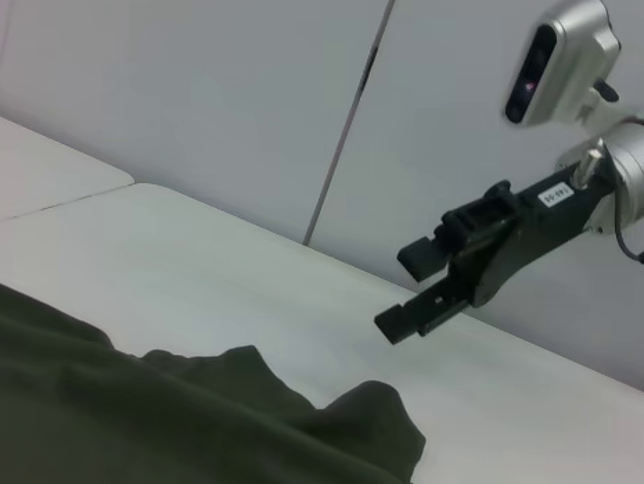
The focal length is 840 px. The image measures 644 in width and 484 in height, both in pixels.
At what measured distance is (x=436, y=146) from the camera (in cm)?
79.8

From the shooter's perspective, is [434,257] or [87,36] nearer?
[434,257]

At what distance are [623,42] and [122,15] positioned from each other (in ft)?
1.57

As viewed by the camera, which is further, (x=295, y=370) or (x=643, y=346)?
(x=643, y=346)

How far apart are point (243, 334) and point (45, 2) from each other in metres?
0.48

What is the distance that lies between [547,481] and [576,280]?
282mm

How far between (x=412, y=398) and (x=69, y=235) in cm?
29.2

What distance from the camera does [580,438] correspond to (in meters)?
0.63

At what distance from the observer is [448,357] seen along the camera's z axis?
2.272 ft

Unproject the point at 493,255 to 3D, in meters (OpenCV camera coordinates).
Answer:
(0.107, 0.009, 0.537)

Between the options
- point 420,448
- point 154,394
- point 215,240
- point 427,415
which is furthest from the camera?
point 215,240

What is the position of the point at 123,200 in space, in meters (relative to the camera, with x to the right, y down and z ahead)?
(-0.185, -0.039, 0.777)

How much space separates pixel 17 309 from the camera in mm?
496

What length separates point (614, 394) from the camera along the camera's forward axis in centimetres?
74.7

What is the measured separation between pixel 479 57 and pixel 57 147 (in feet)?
1.42

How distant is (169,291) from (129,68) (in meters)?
0.34

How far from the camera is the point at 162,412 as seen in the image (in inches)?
17.50

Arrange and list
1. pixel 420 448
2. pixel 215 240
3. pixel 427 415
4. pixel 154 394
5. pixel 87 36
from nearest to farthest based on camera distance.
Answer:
pixel 154 394 < pixel 420 448 < pixel 427 415 < pixel 215 240 < pixel 87 36

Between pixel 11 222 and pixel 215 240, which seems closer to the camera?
pixel 11 222

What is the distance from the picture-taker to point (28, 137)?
85.8 centimetres

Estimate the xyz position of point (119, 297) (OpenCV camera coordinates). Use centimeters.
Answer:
(-14.1, 3.9, 58.4)

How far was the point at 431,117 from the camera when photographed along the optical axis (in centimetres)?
79.3

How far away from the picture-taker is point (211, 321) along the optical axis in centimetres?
60.0
